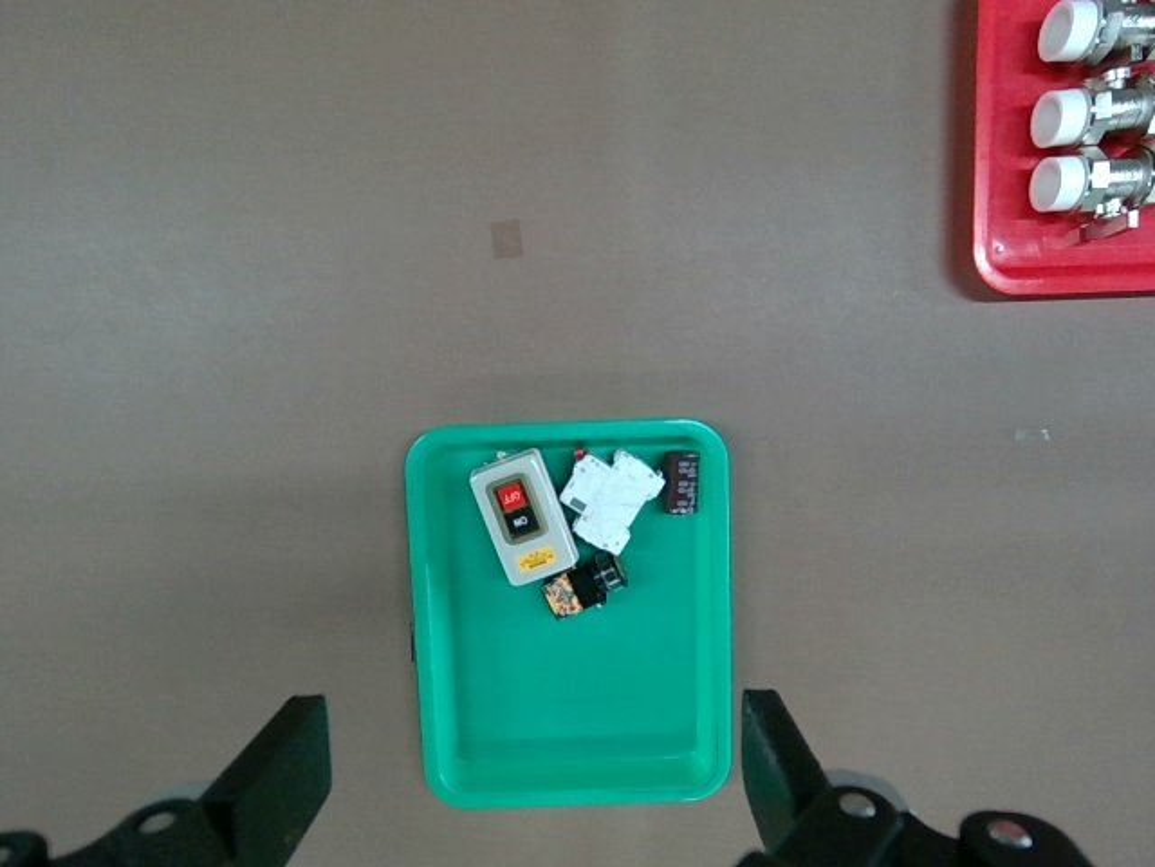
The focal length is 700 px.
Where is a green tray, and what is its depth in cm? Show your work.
Location: (560, 723)
Edges: (565, 423), (579, 804)
Size in the image = √((579 − 565)² + (804 − 423)²) = 381 px
True size ≈ 33.2 cm
Depth = focal length × true size / size in the image = 700 × 33.2 / 381 = 61.0 cm
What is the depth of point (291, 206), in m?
0.570
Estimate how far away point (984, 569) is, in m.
0.612
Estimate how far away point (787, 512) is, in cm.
60.4
